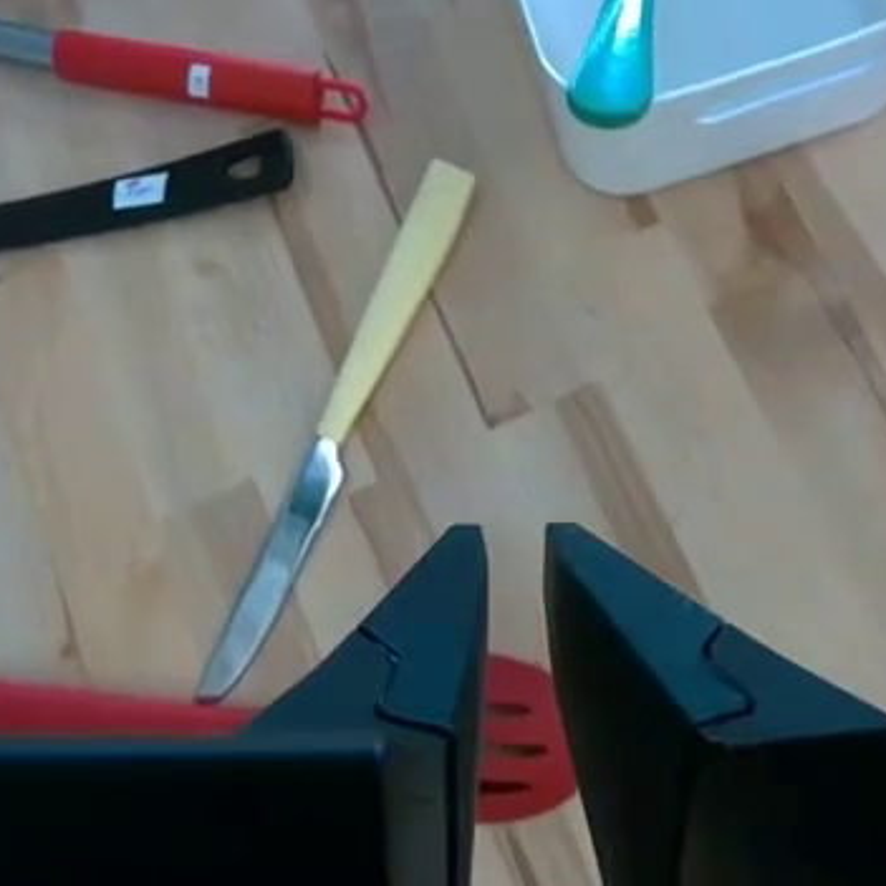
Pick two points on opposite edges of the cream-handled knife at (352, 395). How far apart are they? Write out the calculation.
Physical size ≈ 21.1 cm
Endpoints: (213, 699), (457, 169)
Size in the image = √((457 − 213)² + (699 − 169)²) = 583 px
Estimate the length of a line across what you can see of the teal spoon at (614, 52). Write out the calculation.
Physical size ≈ 1.8 cm
Endpoints: (585, 52), (653, 53)
Size in the image = √((653 − 585)² + (53 − 52)²) = 68 px
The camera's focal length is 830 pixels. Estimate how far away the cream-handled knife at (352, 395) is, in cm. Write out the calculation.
Depth = focal length × physical size ÷ size in the image = 830 × 21.1 ÷ 583 = 30.0 cm
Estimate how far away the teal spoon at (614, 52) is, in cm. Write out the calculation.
Depth = focal length × physical size ÷ size in the image = 830 × 1.8 ÷ 68 = 22.0 cm
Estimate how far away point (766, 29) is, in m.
0.295
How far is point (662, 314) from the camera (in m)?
0.291
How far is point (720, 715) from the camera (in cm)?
6.1
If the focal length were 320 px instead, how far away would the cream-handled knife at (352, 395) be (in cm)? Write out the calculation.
Depth = focal length × physical size ÷ size in the image = 320 × 21.1 ÷ 583 = 11.6 cm
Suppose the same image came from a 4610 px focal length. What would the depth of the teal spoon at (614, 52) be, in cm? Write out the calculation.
Depth = focal length × physical size ÷ size in the image = 4610 × 1.8 ÷ 68 = 122.0 cm
